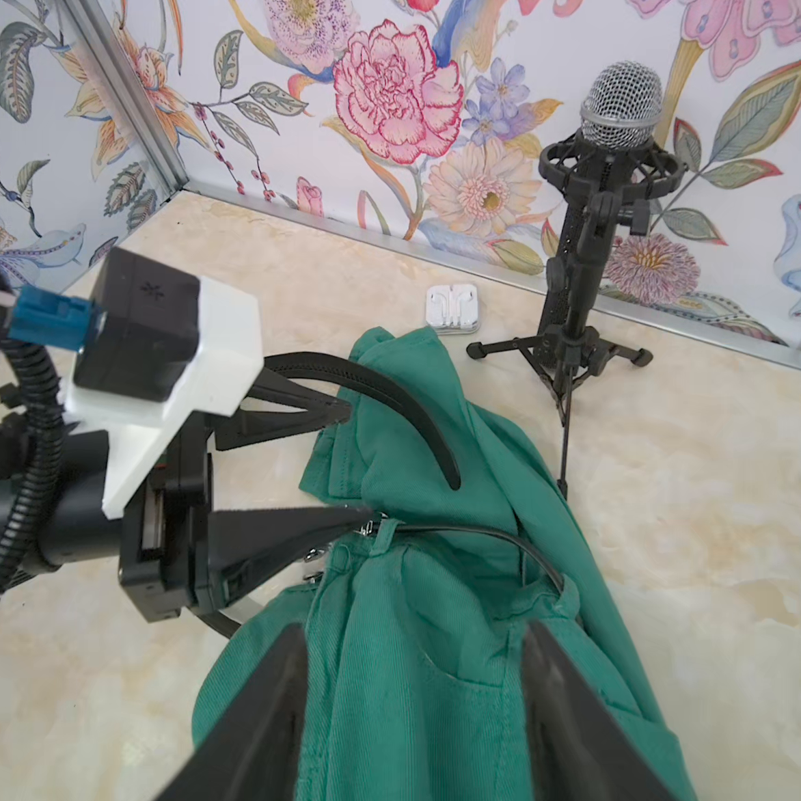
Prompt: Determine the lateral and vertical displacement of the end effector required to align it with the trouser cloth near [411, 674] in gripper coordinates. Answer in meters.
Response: Shift 0.002 m left and 0.144 m down.

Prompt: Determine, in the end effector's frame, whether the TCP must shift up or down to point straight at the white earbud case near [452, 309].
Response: The gripper should go down.

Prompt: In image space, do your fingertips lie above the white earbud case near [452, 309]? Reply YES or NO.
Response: NO.

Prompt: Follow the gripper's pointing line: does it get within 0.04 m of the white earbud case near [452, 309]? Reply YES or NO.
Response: NO

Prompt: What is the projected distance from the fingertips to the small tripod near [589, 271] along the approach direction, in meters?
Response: 0.239 m in the pointing direction.

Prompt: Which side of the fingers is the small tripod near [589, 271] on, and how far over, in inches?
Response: From here, 4.4 in right.

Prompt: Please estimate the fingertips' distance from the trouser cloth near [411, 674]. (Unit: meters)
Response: It measures 0.171 m.

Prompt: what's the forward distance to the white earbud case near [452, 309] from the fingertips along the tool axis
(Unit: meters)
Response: Approximately 0.416 m.

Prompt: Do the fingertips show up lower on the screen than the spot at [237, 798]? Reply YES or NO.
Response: NO.

